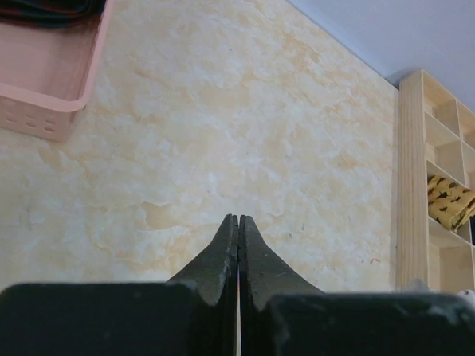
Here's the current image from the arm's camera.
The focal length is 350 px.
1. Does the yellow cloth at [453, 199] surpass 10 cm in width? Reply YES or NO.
NO
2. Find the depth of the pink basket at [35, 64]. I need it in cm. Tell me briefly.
The pink basket at [35, 64] appears at a camera distance of 33.3 cm.
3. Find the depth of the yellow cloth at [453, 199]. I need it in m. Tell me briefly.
The range from the camera to the yellow cloth at [453, 199] is 0.531 m.
